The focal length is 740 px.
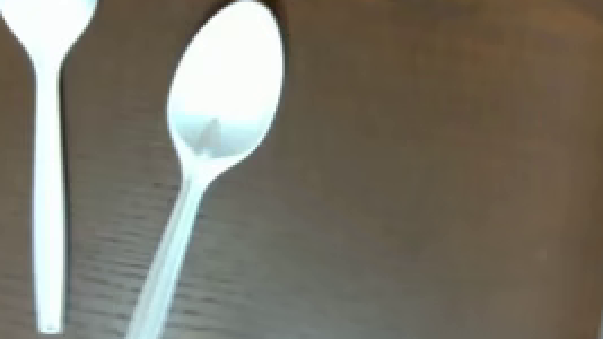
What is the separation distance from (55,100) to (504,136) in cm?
16.6

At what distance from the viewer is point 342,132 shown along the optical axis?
0.27 meters

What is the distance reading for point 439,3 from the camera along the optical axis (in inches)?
10.52

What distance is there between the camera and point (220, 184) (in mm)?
275

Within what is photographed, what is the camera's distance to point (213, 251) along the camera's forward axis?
0.28 meters

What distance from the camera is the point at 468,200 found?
0.28 m

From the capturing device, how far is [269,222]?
27.8 cm

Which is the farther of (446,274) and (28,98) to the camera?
(446,274)

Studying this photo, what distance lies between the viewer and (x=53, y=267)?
274 millimetres

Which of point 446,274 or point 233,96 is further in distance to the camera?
point 446,274

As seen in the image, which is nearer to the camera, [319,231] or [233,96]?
[233,96]

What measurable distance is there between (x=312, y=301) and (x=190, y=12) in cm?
11.8

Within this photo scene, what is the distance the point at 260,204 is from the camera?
0.28 meters

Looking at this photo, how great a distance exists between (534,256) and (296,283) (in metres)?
0.09

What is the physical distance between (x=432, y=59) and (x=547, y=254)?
0.09m

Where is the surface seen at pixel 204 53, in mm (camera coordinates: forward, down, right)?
(254, -41, -34)

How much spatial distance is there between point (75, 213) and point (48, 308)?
0.04m

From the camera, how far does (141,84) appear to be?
0.874 ft

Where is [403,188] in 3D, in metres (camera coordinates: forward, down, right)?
(0.278, 0.007, 0.038)

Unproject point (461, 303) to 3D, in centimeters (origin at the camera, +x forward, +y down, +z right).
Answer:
(28.8, 5.2, 6.1)

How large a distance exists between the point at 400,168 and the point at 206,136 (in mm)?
73
